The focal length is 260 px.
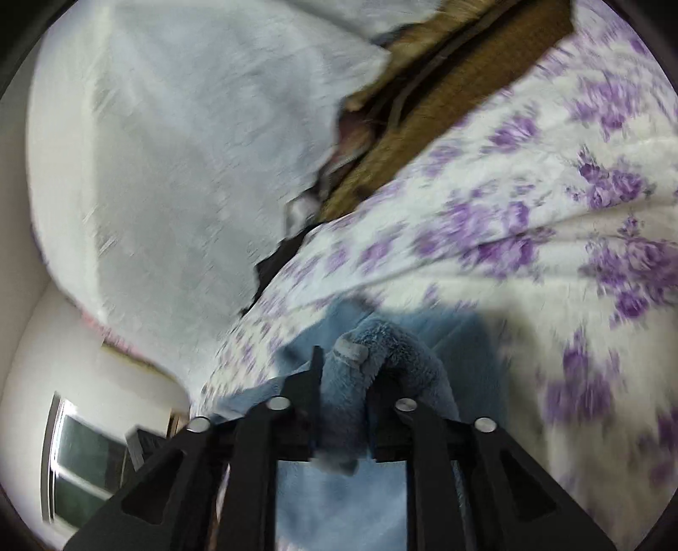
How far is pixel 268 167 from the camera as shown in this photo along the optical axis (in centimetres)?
40.3

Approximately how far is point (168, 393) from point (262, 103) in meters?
1.967

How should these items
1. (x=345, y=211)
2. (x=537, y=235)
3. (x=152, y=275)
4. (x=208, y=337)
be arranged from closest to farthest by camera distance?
(x=537, y=235) → (x=345, y=211) → (x=152, y=275) → (x=208, y=337)

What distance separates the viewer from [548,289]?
0.373ft

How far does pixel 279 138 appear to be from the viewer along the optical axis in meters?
0.354

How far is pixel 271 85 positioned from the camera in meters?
0.277

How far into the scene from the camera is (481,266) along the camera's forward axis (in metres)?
0.149

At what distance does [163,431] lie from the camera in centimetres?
132.8

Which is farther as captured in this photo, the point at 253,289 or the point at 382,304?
the point at 253,289

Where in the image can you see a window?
(85, 462)

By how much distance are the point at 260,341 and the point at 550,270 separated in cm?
50.4

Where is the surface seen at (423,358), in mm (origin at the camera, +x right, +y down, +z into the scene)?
(34, 29, 103)

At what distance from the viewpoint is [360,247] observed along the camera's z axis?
0.878ft

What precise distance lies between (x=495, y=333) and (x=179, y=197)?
607 millimetres

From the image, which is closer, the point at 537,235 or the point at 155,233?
the point at 537,235

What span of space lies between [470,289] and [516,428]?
9.2 centimetres

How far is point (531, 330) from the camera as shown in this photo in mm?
118

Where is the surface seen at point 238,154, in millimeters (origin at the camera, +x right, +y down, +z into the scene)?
(-176, -229, 383)
